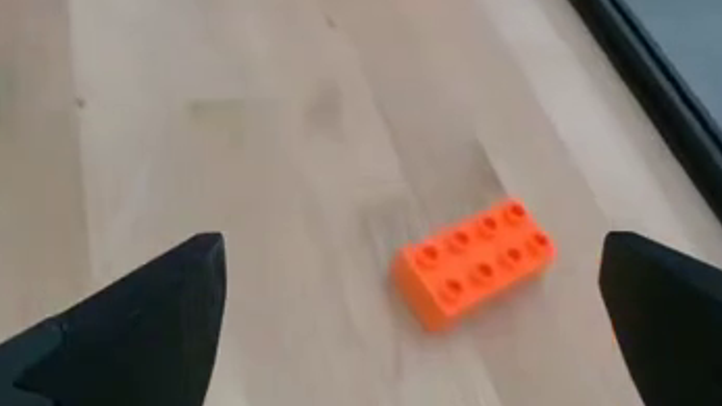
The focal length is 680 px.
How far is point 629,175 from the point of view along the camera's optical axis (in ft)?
1.131

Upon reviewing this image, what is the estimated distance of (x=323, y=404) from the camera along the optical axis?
0.245 meters

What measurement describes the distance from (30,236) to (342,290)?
120mm

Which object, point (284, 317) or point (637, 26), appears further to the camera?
point (637, 26)

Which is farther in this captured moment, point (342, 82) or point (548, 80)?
point (548, 80)

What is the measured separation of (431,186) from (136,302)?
0.787 ft

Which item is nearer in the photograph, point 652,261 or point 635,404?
point 652,261

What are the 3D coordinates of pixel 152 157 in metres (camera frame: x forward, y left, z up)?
(0.282, 0.088, 0.020)

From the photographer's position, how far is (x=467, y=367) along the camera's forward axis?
0.873 feet

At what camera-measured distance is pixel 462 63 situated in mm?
361

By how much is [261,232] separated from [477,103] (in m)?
0.139

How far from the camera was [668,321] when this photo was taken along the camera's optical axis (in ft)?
0.292

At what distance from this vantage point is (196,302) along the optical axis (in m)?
0.091

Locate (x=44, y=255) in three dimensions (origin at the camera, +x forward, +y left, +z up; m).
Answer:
(0.248, 0.117, -0.019)

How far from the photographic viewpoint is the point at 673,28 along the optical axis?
6.276 ft

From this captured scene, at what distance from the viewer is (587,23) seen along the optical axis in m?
0.407

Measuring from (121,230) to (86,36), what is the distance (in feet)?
0.353

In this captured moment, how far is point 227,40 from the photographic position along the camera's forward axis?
1.081ft

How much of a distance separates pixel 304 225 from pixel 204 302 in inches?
7.41

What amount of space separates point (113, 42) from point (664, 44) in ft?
6.118

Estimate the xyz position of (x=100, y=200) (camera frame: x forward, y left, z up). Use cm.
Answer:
(26.5, 10.3, 0.1)

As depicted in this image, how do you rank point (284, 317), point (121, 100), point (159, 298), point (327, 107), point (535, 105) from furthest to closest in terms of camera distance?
point (535, 105), point (327, 107), point (121, 100), point (284, 317), point (159, 298)

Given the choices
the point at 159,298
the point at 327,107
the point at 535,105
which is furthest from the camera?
the point at 535,105
